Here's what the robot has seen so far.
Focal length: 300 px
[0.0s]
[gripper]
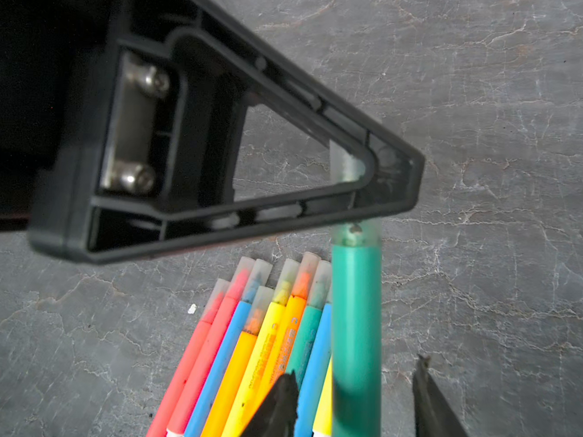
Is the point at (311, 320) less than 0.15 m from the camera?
no

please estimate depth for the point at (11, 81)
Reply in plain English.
The range from the camera to the point at (11, 81) is 0.073 m.

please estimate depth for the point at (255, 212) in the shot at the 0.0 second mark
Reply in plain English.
The z-distance from the camera to the point at (255, 212) in the shot at the 0.0 second mark is 0.085 m.

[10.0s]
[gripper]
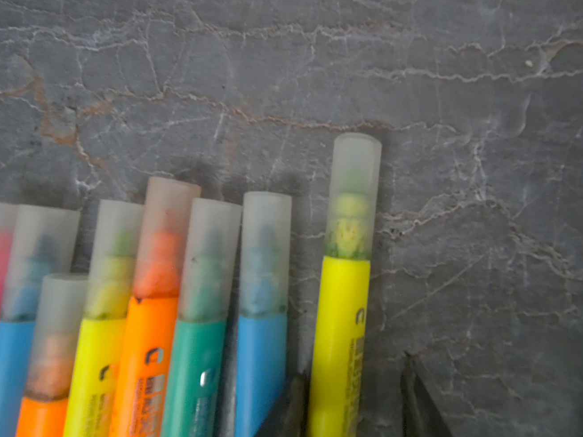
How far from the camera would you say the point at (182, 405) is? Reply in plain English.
The camera sees the point at (182, 405) at a depth of 0.099 m.

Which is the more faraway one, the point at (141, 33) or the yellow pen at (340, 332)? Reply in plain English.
For the point at (141, 33) versus the yellow pen at (340, 332), the deeper object is the point at (141, 33).

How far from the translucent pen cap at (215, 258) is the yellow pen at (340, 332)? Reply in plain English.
The actual distance between the yellow pen at (340, 332) and the translucent pen cap at (215, 258) is close to 0.045 m.

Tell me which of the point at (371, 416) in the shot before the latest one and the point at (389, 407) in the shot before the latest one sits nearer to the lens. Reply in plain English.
Weighing the point at (371, 416) in the shot before the latest one against the point at (389, 407) in the shot before the latest one for camera distance, the nearer is the point at (371, 416) in the shot before the latest one.

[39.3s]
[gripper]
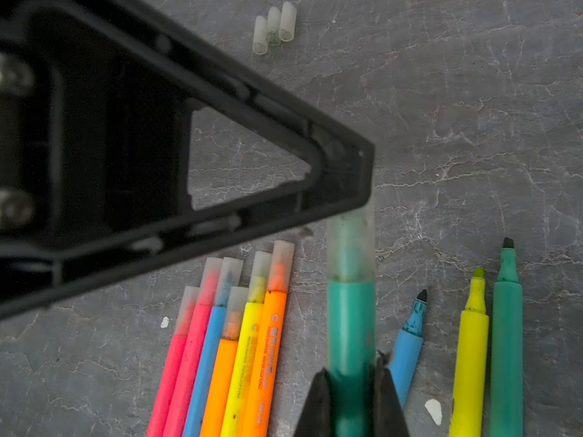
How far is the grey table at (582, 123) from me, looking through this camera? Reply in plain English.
From the lens, the grey table at (582, 123) is about 0.163 m away.

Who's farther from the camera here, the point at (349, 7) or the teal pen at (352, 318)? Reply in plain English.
From the camera's viewpoint, the farther of the point at (349, 7) and the teal pen at (352, 318) is the point at (349, 7).

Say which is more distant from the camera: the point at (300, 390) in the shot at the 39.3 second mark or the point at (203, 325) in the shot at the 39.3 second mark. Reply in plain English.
Between the point at (300, 390) in the shot at the 39.3 second mark and the point at (203, 325) in the shot at the 39.3 second mark, the greater distance from the camera belongs to the point at (203, 325) in the shot at the 39.3 second mark.

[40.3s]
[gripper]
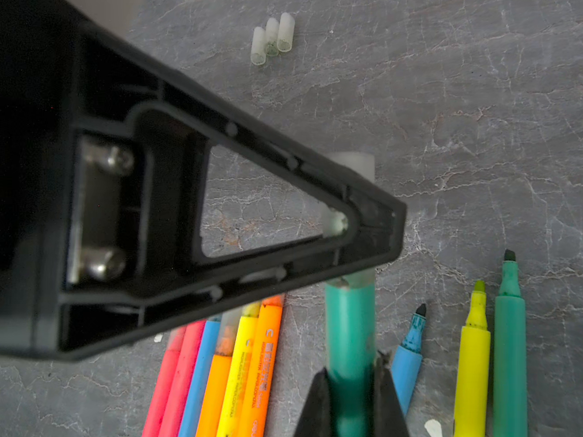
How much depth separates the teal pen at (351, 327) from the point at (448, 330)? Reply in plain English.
The depth gap between the teal pen at (351, 327) and the farther point at (448, 330) is 0.080 m.

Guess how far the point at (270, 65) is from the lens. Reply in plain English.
Along the camera's viewing axis, the point at (270, 65) is 0.326 m out.

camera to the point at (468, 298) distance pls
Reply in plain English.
The camera depth at the point at (468, 298) is 0.165 m.

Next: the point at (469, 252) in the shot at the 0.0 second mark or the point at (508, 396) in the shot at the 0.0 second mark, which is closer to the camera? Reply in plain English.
The point at (469, 252) in the shot at the 0.0 second mark and the point at (508, 396) in the shot at the 0.0 second mark differ in depth, and the closer of them is the point at (508, 396) in the shot at the 0.0 second mark.

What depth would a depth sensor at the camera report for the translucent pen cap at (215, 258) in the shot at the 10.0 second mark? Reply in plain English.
The translucent pen cap at (215, 258) in the shot at the 10.0 second mark lies at roughly 0.102 m from the camera.

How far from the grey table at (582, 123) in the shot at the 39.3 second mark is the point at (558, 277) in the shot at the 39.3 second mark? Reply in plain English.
The point at (558, 277) in the shot at the 39.3 second mark and the grey table at (582, 123) in the shot at the 39.3 second mark are 0.098 m apart.

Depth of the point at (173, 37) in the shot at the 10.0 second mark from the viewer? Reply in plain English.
The point at (173, 37) in the shot at the 10.0 second mark is at a depth of 0.123 m.

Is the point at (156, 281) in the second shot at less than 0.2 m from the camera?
yes

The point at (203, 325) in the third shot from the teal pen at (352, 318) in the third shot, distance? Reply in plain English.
The distance from the point at (203, 325) in the third shot to the teal pen at (352, 318) in the third shot is 0.182 m.

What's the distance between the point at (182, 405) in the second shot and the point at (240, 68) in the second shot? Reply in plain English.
The vector from the point at (182, 405) in the second shot to the point at (240, 68) in the second shot has a length of 0.106 m.

